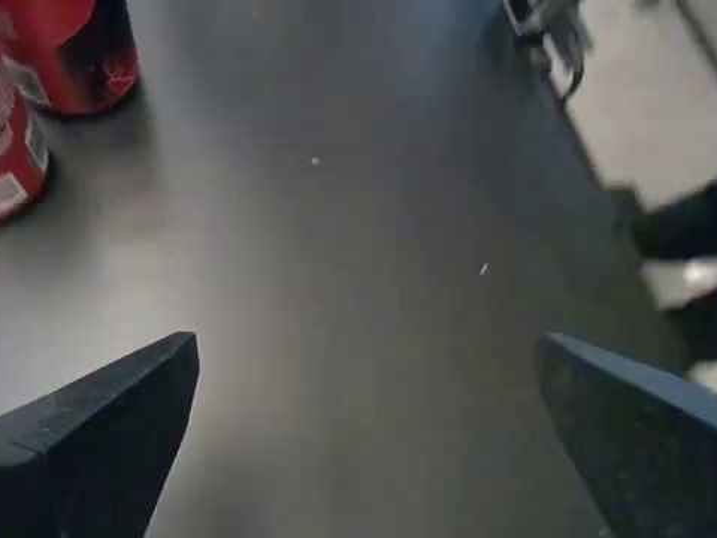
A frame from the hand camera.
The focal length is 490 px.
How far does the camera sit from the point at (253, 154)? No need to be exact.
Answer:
26 centimetres
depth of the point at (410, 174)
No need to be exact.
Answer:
28 centimetres
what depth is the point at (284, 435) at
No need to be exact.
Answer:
21 centimetres
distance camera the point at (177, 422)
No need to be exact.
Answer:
9 centimetres
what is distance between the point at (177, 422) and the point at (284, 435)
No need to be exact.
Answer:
13 centimetres
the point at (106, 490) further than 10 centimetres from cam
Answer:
Nope
